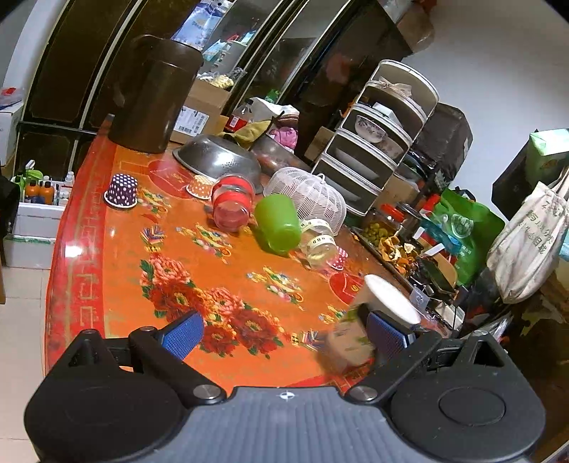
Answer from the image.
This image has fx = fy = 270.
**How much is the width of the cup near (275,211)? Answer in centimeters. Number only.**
6.2

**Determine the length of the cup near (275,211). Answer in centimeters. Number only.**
9.8

